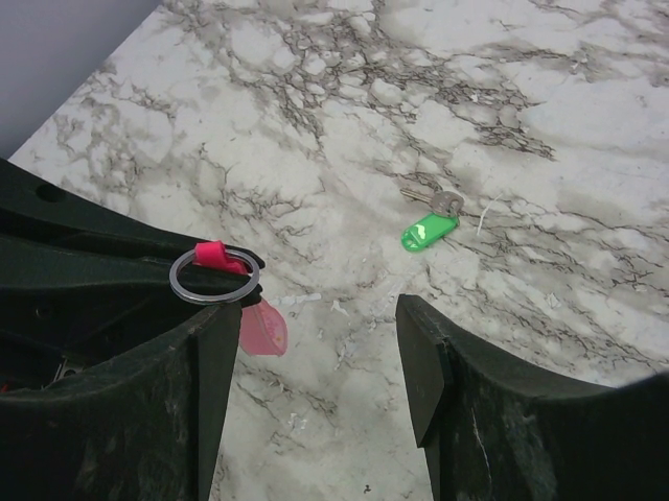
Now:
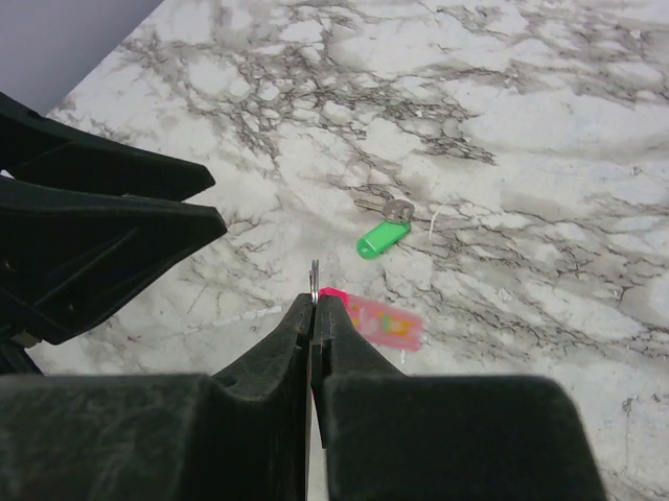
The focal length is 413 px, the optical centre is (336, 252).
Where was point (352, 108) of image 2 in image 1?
[403, 87]
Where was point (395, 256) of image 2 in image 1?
[440, 251]
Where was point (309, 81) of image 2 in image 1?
[358, 56]
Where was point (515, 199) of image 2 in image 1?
[573, 200]
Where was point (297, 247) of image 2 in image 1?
[339, 234]
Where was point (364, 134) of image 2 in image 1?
[414, 117]
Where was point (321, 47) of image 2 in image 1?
[372, 17]
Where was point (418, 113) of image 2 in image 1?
[473, 97]
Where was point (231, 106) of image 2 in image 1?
[275, 79]
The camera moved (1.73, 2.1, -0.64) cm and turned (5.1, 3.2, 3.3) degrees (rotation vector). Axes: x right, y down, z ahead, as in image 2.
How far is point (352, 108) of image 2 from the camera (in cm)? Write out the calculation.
In image 1: (403, 87)
Lens distortion: small
Without the rotation = (403, 87) rotated by (-5.1, -3.2, -3.3) degrees = (370, 126)
Disparity in x = 370 − 352 = 18 px
Pixels from centre = 370 − 336 = 34 px
Depth = (focal length × move right − pixels from centre × move ahead) / disparity = (413 × 1.73 − 34 × (-0.64)) / 18 = (714.49 − (-21.76)) / 18 = 736.25 / 18 = 40.9 cm
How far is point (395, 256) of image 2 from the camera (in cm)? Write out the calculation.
In image 1: (440, 251)
Lens distortion: small
Without the rotation = (440, 251) rotated by (-5.1, -3.2, -3.3) degrees = (417, 282)
Disparity in y = 282 − 256 = 26 px
Pixels from centre = 282 − 252 = 30 px
Depth = (focal length × move down − pixels from centre × move ahead) / disparity = (413 × 2.1 − 30 × (-0.64)) / 26 = (867.3 − (-19.2)) / 26 = 886.5 / 26 = 34.1 cm
